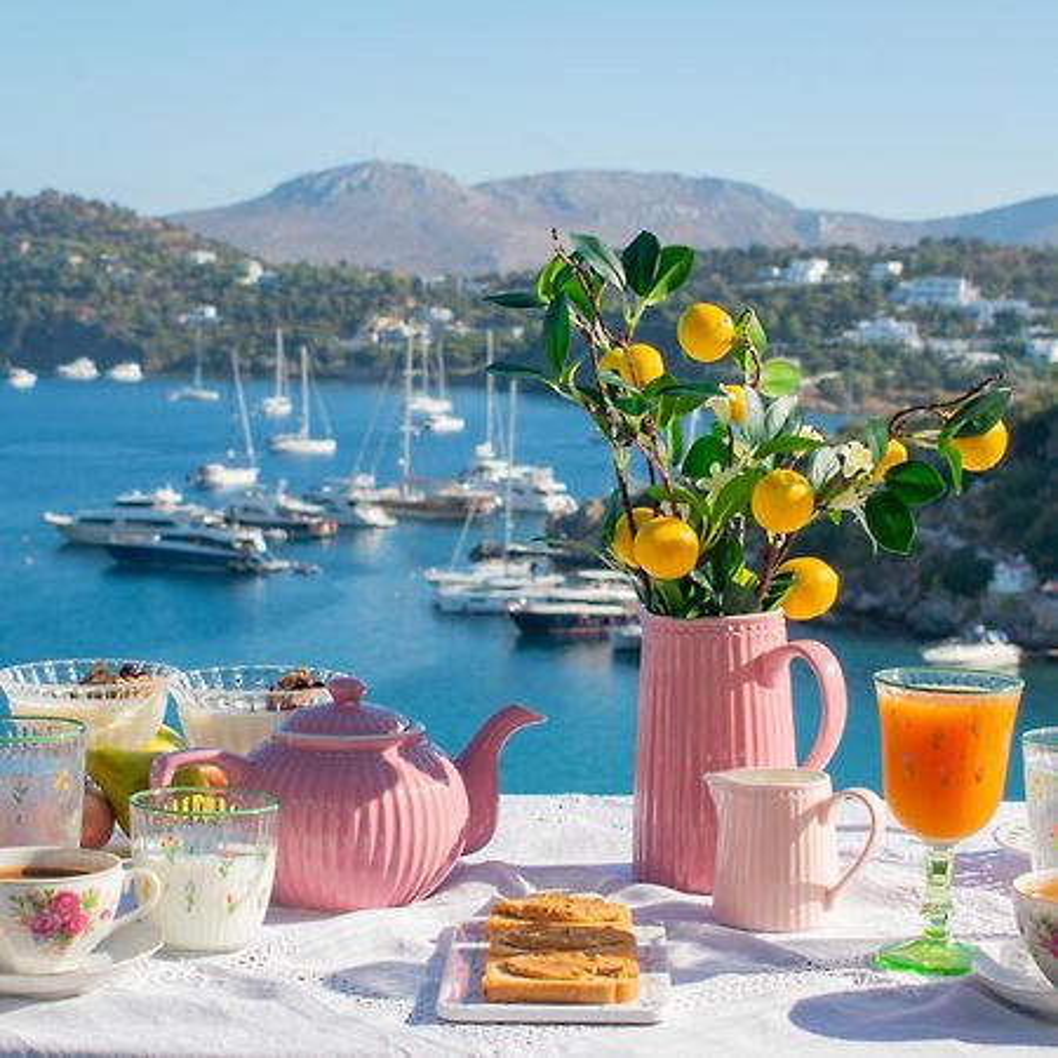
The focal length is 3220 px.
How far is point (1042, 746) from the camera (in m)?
1.968
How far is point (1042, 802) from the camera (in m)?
1.979
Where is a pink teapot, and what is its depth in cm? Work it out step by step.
Location: (367, 800)
Edges: (151, 781), (494, 805)
Size in the image = sqrt((494 - 151)**2 + (805 - 781)**2) = 344 px
Actual size ~ 21.2 cm
Distance from the camera = focal length * actual size / size in the image = 3220 * 21.2 / 344 = 198.4 cm
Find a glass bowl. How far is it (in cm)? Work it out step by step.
Location: (243, 701)
Edges: (179, 713), (335, 673)
Size in the image = sqrt((335 - 179)**2 + (713 - 673)**2) = 161 px
Actual size ~ 10.7 cm
Distance from the camera = focal length * actual size / size in the image = 3220 * 10.7 / 161 = 214.0 cm
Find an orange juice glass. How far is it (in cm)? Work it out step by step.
Location: (941, 784)
Edges: (929, 972), (951, 671)
Size in the image = sqrt((951 - 929)**2 + (972 - 671)**2) = 302 px
Actual size ~ 17.8 cm
Distance from the camera = focal length * actual size / size in the image = 3220 * 17.8 / 302 = 189.8 cm
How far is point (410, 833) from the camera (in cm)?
197.9
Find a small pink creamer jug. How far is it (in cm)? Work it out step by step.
Location: (781, 847)
Edges: (751, 927), (812, 769)
Size in the image = sqrt((812 - 751)**2 + (927 - 769)**2) = 169 px
Actual size ~ 10.3 cm
Distance from the camera = focal length * actual size / size in the image = 3220 * 10.3 / 169 = 196.2 cm
